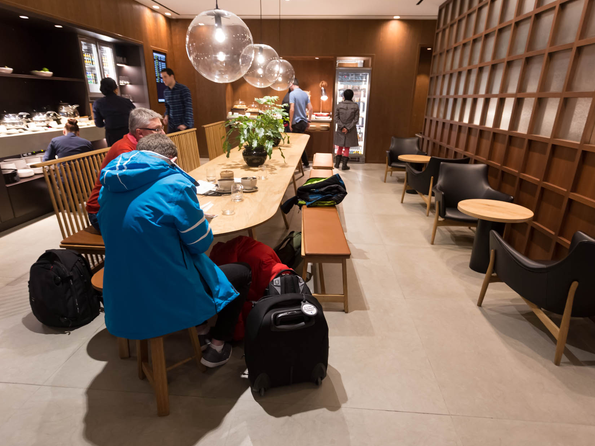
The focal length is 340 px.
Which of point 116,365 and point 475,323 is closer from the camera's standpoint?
point 116,365

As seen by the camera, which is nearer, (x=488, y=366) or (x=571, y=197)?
(x=488, y=366)

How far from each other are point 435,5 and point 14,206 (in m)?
6.85

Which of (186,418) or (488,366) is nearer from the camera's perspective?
(186,418)

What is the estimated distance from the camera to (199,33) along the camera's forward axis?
2.16 m

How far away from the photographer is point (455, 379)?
6.05 ft

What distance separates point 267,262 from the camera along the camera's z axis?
2.11m

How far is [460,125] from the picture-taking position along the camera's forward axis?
4.52 metres

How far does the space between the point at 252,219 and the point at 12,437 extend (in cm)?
145

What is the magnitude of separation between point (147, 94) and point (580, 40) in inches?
243

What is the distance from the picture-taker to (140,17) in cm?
592

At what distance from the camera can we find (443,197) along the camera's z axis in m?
3.40

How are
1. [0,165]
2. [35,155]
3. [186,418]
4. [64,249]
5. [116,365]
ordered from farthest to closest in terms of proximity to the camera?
1. [35,155]
2. [0,165]
3. [64,249]
4. [116,365]
5. [186,418]

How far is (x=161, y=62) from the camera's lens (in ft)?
22.3

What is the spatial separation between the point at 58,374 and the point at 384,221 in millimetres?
3390

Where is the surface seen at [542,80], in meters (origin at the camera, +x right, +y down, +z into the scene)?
(2.08, -1.22, 2.83)

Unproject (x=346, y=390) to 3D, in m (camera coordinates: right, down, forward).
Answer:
(0.26, 0.87, 1.77)

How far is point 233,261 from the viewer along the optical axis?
2.19 meters

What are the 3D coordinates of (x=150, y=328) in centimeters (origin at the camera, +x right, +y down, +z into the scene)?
(-61, 44, 141)

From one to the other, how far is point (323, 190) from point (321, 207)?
0.16 m

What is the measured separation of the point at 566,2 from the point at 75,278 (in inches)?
161

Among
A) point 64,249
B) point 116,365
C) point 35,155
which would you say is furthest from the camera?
point 35,155

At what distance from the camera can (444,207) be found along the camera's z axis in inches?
134
